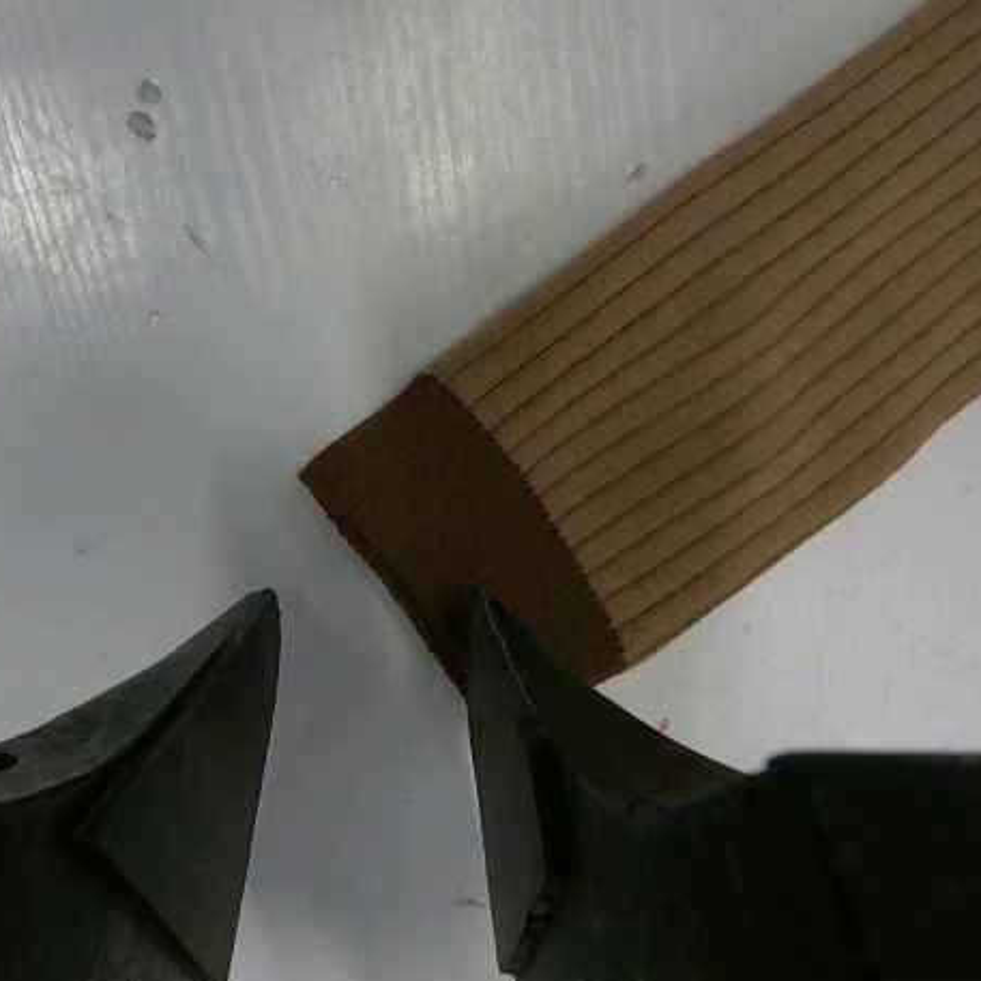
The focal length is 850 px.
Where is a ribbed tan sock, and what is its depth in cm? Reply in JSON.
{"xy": [608, 460], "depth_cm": 15.3}
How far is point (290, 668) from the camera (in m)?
0.16
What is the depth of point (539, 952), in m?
0.07
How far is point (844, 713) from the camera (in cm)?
18.0
